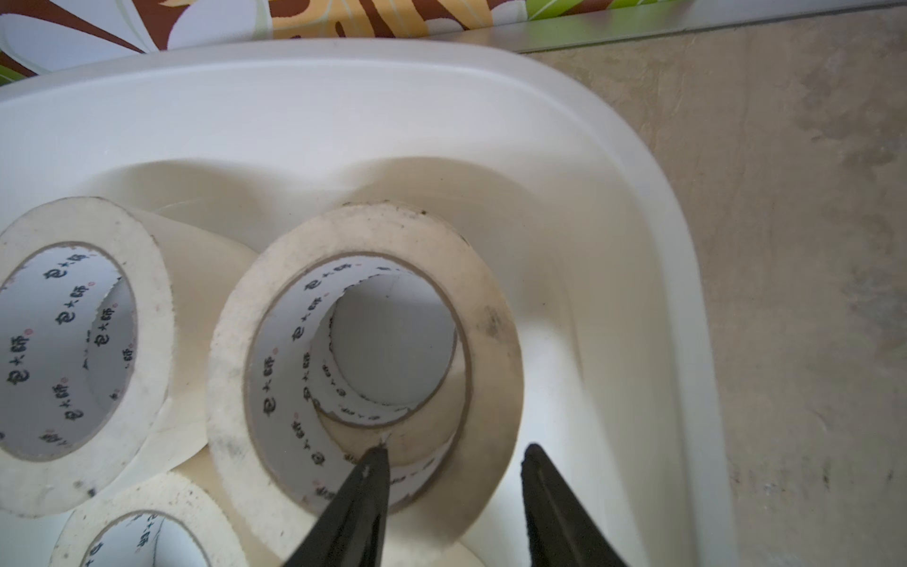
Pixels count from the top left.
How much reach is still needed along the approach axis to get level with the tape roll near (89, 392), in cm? 5.8 centimeters
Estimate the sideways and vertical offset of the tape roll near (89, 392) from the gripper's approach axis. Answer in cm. Left: 18.6 centimeters, down: 3.1 centimeters
